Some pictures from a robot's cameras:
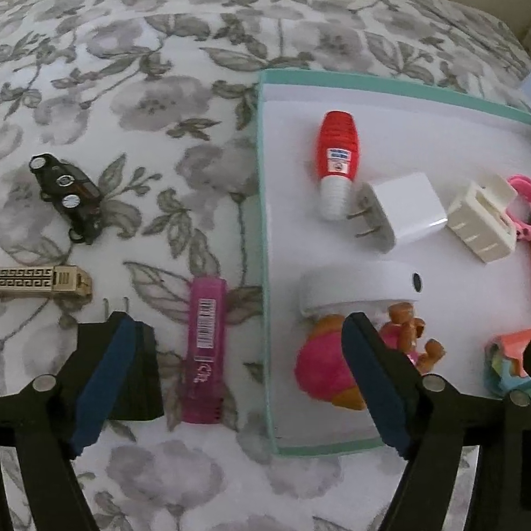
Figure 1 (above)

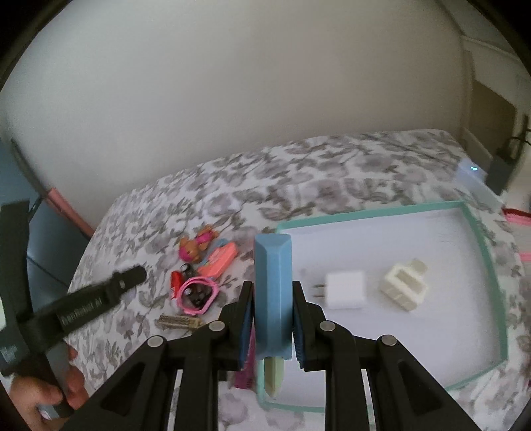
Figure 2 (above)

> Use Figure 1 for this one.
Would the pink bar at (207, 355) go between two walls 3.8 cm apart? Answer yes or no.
Yes.
